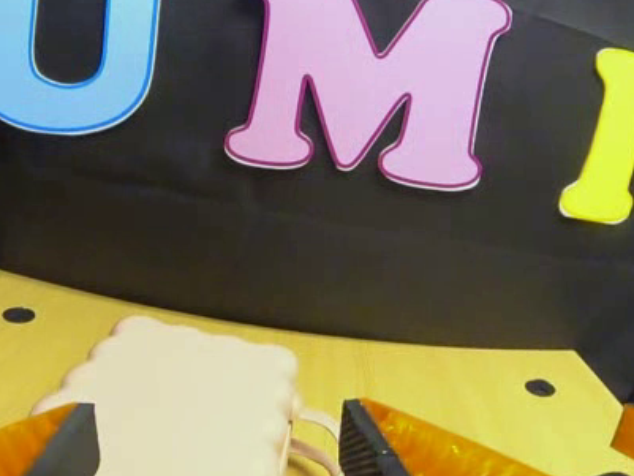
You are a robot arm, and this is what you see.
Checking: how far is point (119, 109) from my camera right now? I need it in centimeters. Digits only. 59.8
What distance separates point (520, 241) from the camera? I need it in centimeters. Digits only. 74.4
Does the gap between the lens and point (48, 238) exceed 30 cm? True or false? True
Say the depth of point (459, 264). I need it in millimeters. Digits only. 759
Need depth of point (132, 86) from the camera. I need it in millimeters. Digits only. 586
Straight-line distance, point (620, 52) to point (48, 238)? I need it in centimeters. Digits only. 94.5
